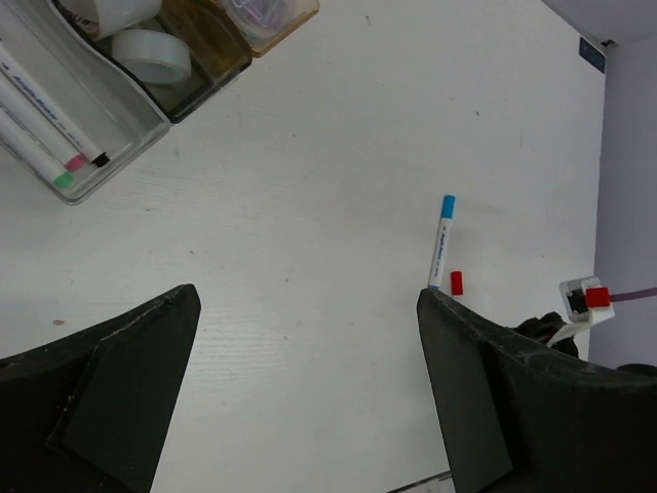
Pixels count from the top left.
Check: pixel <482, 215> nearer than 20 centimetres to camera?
no
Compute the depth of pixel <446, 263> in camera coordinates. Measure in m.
0.515 metres
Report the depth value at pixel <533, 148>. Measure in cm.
62.2 centimetres
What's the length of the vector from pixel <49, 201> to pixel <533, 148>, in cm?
63.5 centimetres
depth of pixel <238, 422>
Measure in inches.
14.3 inches
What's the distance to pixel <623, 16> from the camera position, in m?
0.708 metres
